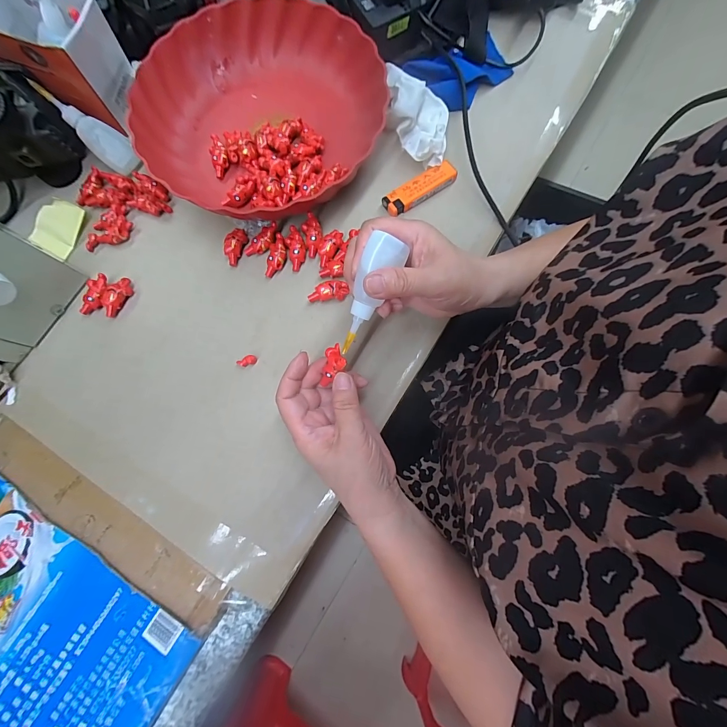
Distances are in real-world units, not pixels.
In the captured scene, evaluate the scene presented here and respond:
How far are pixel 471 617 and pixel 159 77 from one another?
0.58m

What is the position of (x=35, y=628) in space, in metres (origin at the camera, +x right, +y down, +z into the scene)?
(-0.272, 0.219, 0.274)

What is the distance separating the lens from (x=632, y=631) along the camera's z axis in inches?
5.21

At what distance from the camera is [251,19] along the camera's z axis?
35.7 cm

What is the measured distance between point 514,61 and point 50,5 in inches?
18.14

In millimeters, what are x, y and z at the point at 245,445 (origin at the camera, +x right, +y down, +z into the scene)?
(-105, 73, 294)

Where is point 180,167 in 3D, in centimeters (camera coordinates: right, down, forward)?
(-19.5, -21.0, 35.2)

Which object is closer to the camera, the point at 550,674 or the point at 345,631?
the point at 550,674

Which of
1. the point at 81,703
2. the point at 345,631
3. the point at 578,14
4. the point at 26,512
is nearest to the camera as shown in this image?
the point at 81,703

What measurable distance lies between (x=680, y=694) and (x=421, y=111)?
0.45 m

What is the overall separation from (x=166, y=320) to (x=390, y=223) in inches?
9.55

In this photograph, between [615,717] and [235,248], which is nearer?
[615,717]

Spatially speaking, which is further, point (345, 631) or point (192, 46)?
point (345, 631)

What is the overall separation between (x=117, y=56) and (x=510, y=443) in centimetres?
51.4

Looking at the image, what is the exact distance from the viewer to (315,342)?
31.8 cm

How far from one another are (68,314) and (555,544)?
44.9cm

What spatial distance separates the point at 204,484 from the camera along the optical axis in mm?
291

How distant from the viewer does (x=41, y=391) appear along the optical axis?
0.32m

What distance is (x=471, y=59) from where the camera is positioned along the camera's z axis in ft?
1.21

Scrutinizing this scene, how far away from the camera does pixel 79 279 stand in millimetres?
334

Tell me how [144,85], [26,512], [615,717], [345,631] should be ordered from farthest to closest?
[345,631], [144,85], [26,512], [615,717]

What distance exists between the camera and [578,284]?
212 mm

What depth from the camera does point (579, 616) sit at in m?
0.15
